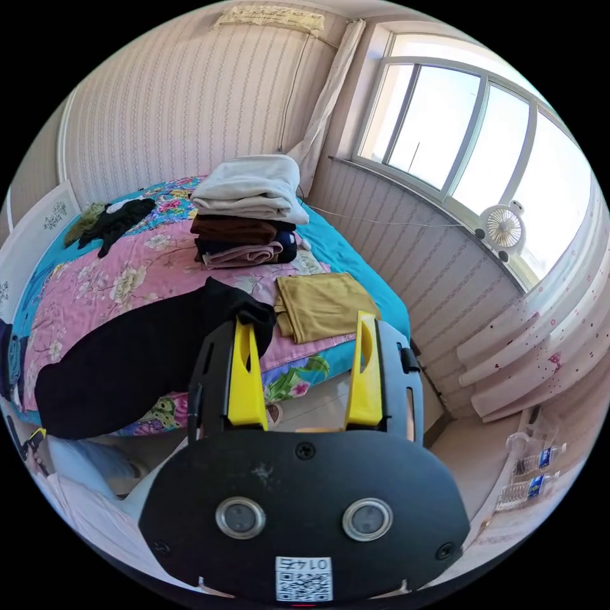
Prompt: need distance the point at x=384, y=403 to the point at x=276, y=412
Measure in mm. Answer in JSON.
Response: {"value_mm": 851}

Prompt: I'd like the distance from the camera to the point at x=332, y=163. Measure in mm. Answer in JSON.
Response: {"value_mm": 1401}

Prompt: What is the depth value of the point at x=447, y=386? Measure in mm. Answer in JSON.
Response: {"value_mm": 976}

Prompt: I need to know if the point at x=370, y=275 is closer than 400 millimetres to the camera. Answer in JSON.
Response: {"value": false}

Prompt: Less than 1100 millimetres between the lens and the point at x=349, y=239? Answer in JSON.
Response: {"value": false}

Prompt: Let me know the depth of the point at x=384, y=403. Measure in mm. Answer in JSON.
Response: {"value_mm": 63}

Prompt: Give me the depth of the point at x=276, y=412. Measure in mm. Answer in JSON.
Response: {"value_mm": 770}

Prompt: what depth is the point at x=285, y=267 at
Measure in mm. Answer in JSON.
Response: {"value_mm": 656}

